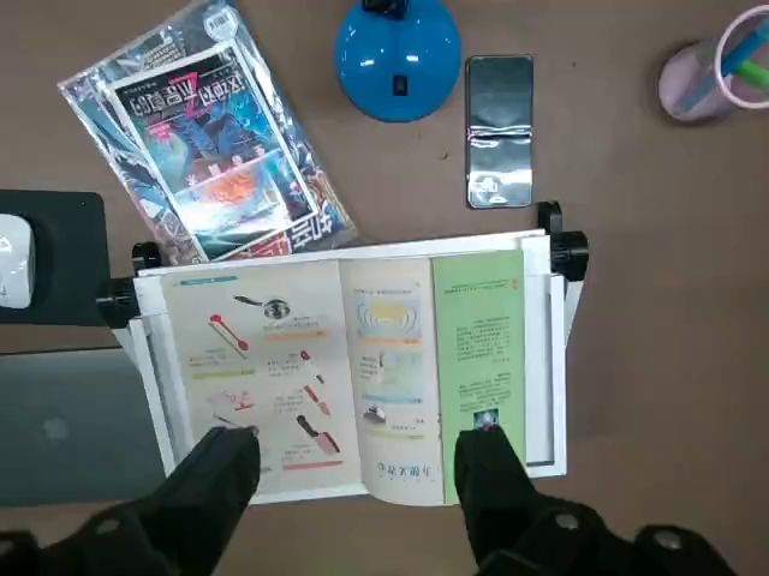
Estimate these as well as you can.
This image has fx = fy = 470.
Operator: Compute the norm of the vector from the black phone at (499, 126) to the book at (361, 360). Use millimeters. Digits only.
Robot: 309
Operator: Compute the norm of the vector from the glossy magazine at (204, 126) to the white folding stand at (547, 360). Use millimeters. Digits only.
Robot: 440
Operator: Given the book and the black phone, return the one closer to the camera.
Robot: book
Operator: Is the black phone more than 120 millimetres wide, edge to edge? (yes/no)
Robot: No
